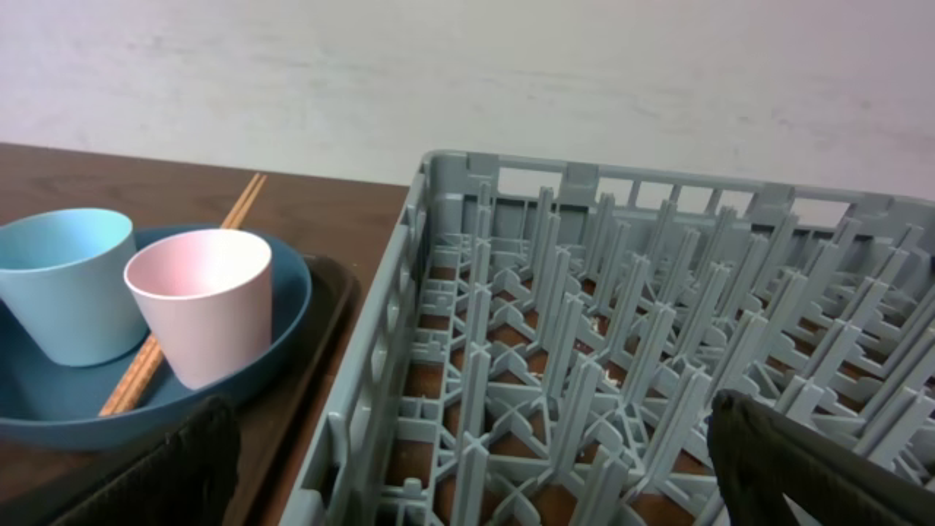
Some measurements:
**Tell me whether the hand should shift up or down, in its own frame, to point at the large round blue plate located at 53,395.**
down

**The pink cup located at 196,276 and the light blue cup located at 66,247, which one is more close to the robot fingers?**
the pink cup

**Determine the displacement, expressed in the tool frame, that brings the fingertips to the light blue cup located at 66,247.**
left: 25.8 centimeters / down: 4.7 centimeters / forward: 20.6 centimeters

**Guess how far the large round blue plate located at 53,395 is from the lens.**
about 28.6 centimeters

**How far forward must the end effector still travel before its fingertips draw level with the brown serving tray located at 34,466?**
about 10.9 centimeters

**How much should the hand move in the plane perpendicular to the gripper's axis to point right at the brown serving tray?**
left: 22.9 centimeters / down: 13.3 centimeters

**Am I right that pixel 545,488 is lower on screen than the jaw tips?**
yes

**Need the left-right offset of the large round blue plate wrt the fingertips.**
left: 25.1 centimeters

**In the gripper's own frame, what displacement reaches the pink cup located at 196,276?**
left: 17.3 centimeters / down: 6.4 centimeters / forward: 19.8 centimeters

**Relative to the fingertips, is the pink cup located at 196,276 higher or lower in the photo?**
higher

